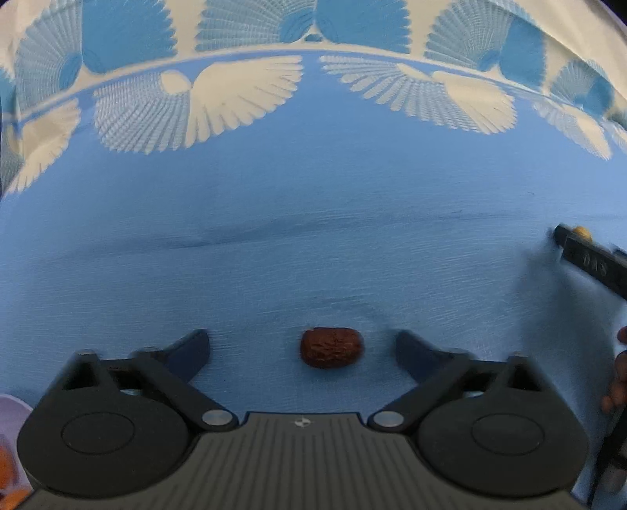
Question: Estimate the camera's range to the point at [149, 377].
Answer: Depth: 73 millimetres.

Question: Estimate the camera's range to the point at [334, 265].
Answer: Depth: 176 millimetres.

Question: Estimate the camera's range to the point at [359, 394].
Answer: Depth: 138 millimetres.

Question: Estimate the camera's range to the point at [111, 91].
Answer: Depth: 271 millimetres.

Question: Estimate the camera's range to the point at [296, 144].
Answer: Depth: 230 millimetres.

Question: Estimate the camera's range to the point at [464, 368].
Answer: Depth: 81 millimetres.

